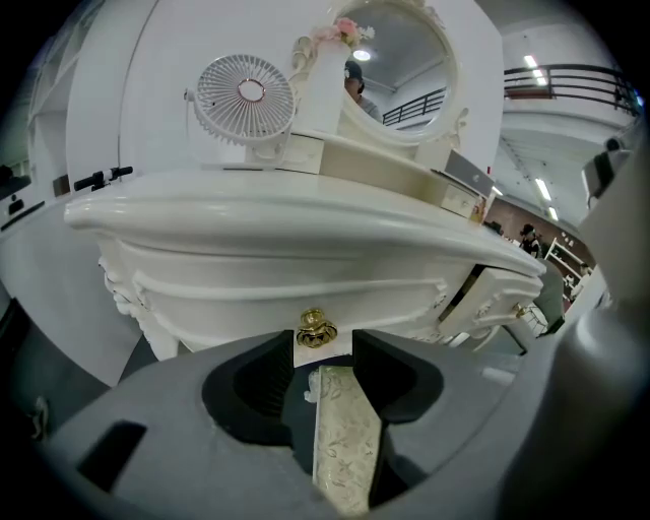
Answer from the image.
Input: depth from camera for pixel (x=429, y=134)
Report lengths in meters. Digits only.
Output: 0.370
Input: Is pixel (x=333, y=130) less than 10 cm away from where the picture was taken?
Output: Nope
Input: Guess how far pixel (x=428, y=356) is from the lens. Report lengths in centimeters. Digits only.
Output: 5.2
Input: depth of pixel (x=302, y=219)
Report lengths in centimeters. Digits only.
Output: 6.8
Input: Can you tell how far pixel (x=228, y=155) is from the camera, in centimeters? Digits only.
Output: 16.2
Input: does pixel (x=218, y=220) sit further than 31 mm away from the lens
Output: Yep
